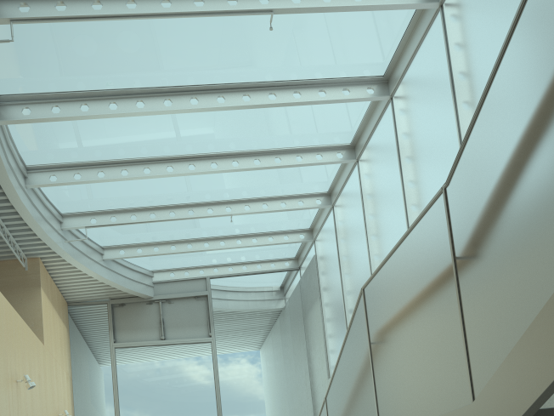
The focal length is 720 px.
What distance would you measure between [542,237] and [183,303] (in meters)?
12.9

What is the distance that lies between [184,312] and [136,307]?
96 centimetres

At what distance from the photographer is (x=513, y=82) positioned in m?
2.76

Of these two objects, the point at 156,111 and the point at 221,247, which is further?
the point at 221,247

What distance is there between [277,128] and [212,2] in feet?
9.53

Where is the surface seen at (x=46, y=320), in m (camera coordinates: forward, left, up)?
(11.79, 3.70, -1.79)

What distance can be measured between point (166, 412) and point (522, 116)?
1246 cm

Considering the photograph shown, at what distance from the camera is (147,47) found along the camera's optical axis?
26.4 feet

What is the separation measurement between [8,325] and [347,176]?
17.4 feet

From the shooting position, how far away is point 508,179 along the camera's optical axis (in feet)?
9.08

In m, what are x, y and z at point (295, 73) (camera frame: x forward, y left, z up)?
(8.92, -0.22, 1.46)

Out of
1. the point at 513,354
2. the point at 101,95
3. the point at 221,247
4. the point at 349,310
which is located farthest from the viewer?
the point at 221,247

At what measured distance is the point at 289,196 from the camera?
12.3 m

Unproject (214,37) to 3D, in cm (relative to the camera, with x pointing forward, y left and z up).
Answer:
(807, 61, 164)

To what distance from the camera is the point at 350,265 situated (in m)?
11.3

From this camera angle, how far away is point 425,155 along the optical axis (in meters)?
8.11

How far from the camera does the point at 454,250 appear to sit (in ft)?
10.7

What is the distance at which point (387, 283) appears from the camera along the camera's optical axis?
4238mm

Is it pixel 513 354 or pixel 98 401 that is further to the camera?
pixel 98 401

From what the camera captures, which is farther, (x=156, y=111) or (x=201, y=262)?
(x=201, y=262)

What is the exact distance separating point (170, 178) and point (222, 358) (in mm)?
4907

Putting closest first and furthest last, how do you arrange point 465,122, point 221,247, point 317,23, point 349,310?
point 465,122, point 317,23, point 349,310, point 221,247

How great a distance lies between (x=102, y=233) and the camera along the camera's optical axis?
12697 mm
